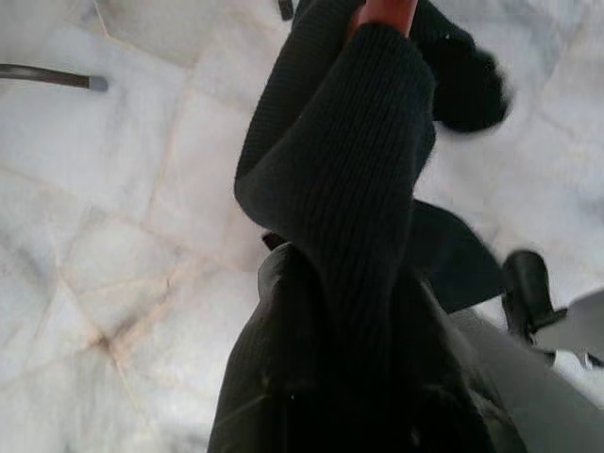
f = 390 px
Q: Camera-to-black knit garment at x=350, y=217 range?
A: 62mm
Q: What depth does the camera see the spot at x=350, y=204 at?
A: 62mm
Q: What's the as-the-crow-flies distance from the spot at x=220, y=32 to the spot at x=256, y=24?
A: 64mm
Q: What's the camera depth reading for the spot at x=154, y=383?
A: 693mm
